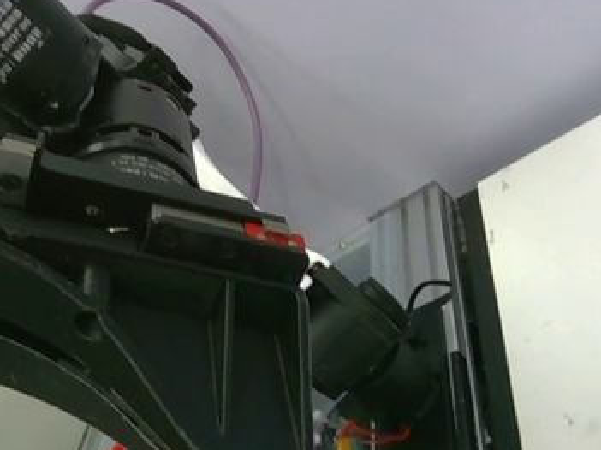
- the spot at x=526, y=236 camera range: 55.9 cm
- the spot at x=372, y=24 z-depth: 57.4 cm
- the spot at x=279, y=17 camera range: 57.3 cm
- the spot at x=423, y=202 depth value: 66.3 cm
- the spot at x=468, y=139 camera depth: 63.9 cm
